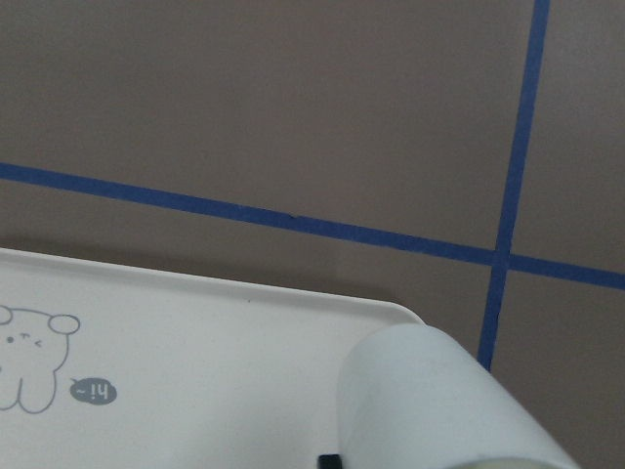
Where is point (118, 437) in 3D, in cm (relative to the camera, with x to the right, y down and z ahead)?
(-11.8, 12.2, 27.6)

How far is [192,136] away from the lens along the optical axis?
28.7cm

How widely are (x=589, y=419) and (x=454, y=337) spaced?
0.100 meters

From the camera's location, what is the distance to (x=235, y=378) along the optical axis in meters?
0.278

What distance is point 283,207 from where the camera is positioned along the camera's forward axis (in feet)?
0.939

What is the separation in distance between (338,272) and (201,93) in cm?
14.2

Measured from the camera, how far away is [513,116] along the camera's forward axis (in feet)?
0.954

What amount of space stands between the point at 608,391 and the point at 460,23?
9.94 inches

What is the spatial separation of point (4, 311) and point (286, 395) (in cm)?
18.0

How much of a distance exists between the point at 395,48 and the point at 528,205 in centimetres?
13.2

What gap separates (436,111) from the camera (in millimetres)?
290

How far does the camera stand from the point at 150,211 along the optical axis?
11.21 inches

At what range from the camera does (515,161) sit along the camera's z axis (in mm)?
290

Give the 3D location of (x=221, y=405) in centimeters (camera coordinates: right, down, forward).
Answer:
(-5.6, 10.3, 27.7)

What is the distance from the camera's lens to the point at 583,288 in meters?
0.288

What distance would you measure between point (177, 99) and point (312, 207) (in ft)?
0.360

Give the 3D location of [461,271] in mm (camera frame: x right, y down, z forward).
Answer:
(94, 21, 287)

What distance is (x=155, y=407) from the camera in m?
0.277
